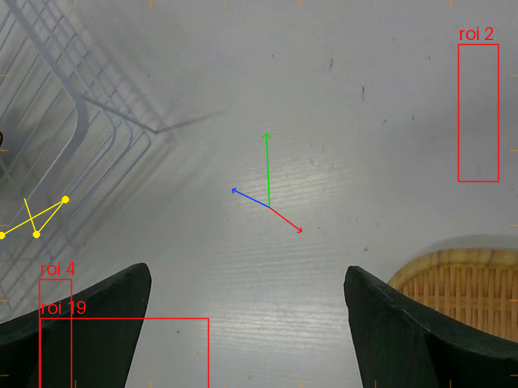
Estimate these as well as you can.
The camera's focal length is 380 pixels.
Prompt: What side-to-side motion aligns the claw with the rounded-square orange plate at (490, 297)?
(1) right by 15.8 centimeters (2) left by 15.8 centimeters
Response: (1) right by 15.8 centimeters

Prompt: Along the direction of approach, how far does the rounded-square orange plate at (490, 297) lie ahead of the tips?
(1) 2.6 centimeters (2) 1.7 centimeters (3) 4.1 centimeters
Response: (3) 4.1 centimeters

